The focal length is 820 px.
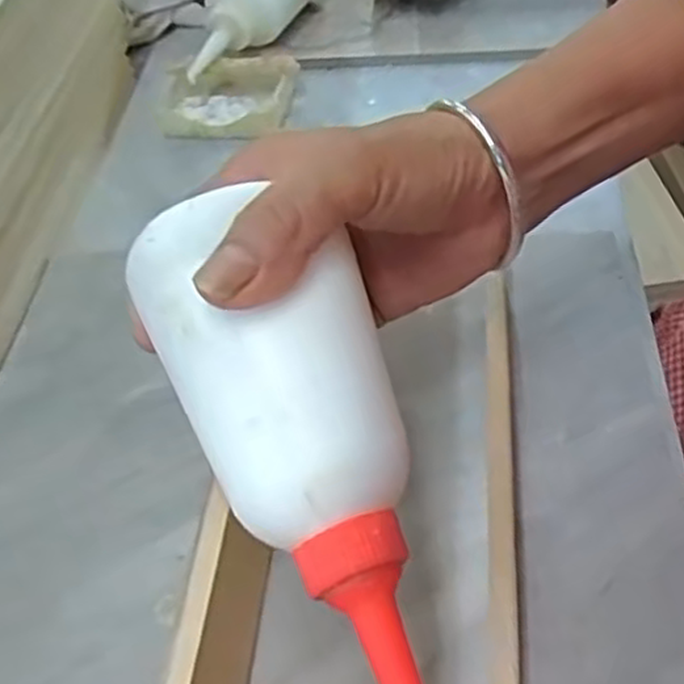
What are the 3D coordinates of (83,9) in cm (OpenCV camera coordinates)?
(-14.8, -19.7, 51.7)

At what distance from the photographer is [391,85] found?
568mm

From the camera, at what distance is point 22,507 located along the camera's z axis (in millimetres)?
366

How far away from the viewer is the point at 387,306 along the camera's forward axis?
11.56 inches

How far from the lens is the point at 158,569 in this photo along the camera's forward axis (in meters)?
0.334

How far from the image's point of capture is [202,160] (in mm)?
546

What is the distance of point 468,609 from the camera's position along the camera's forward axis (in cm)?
30.0

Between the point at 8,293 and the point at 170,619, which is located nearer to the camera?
the point at 170,619

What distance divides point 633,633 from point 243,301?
0.615ft

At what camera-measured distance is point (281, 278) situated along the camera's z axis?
0.227 m

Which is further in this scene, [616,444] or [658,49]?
[616,444]

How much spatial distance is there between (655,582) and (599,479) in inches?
1.87

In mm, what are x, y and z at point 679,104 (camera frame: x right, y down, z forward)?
(129, -91, 295)

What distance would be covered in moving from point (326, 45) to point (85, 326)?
28.8cm

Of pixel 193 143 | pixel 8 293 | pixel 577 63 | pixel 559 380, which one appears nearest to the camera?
pixel 577 63

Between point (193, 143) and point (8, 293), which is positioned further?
point (193, 143)

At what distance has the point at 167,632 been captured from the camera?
318 millimetres

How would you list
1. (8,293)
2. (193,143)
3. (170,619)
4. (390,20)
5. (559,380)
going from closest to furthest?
(170,619) < (559,380) < (8,293) < (193,143) < (390,20)

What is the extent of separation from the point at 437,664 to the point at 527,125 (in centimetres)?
19.0

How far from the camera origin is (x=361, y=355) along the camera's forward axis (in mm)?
232

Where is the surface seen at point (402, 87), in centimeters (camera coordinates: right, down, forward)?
(4.3, -17.5, 56.3)

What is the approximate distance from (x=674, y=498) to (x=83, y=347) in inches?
11.16

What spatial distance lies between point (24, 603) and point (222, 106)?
1.117 feet
